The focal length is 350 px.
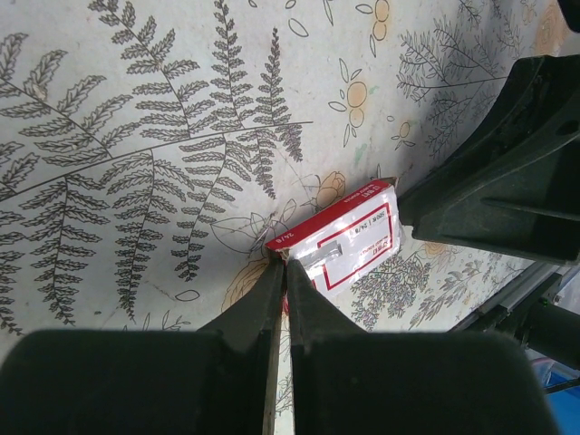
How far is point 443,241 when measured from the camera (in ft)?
0.569

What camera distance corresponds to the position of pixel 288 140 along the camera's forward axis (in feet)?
0.455

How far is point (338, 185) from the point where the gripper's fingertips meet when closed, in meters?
0.046

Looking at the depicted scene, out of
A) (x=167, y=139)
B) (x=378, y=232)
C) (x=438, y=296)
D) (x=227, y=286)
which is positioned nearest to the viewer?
(x=167, y=139)

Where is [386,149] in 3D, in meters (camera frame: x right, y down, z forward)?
(0.048, -0.037, 0.179)

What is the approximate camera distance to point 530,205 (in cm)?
16.9

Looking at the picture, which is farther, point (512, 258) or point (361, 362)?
point (512, 258)

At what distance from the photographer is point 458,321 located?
31.2cm

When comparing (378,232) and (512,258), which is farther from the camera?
(512,258)

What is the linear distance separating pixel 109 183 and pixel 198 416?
0.088 meters

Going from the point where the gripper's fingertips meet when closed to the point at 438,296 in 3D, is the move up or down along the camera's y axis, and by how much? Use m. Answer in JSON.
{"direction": "down", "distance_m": 0.039}

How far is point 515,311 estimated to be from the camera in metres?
0.409

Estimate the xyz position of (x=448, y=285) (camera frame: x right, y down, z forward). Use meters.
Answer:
(0.123, 0.050, 0.276)

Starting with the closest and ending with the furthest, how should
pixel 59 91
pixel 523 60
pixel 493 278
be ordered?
pixel 59 91, pixel 523 60, pixel 493 278

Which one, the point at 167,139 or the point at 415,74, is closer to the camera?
the point at 167,139

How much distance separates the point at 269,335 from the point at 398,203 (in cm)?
13.7

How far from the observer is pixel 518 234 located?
176 millimetres

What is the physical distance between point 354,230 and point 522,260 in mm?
326

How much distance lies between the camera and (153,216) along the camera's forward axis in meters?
0.113

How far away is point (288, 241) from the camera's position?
14.4 cm

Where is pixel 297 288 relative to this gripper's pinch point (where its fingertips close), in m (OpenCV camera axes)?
(0.005, 0.002, -0.040)

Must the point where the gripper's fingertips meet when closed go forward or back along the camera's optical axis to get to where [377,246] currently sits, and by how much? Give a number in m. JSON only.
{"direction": "forward", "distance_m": 0.023}

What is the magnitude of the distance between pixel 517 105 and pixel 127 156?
0.646 feet

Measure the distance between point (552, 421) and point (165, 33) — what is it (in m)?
0.116

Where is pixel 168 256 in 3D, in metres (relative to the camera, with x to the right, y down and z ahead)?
(-0.042, 0.012, 0.120)

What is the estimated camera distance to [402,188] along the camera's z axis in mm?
198

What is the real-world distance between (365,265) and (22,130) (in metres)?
0.140
